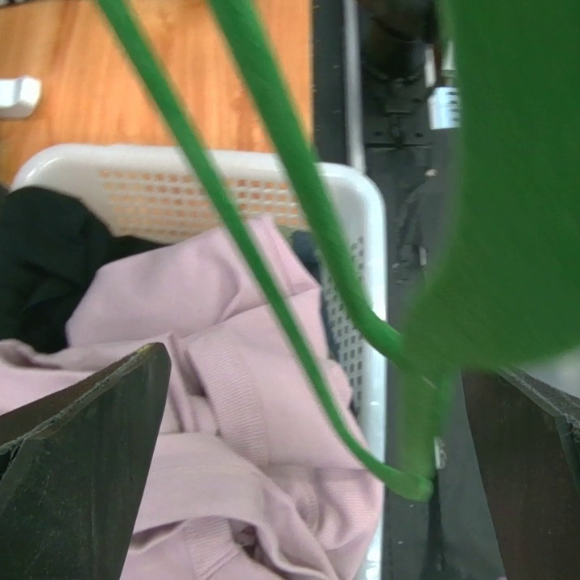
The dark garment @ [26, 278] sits twenty-nine centimetres from the gripper's fingertips.
